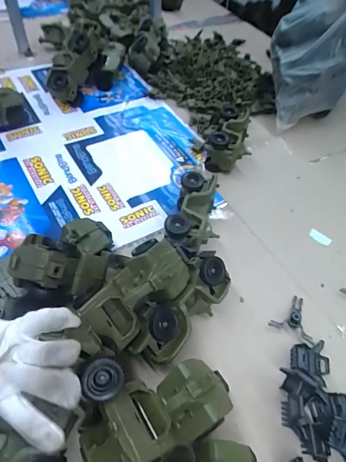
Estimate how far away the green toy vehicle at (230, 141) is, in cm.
80.4
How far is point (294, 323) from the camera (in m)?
0.564
